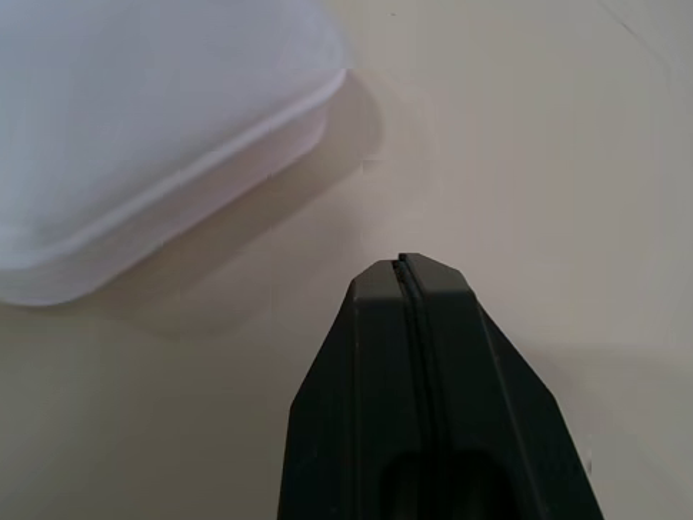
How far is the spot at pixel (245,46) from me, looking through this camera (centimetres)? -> 10.1
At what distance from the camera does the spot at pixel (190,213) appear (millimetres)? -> 105
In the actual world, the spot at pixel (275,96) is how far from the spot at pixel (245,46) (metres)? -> 0.011
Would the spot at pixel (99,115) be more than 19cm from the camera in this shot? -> No
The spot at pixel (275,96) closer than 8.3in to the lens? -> Yes
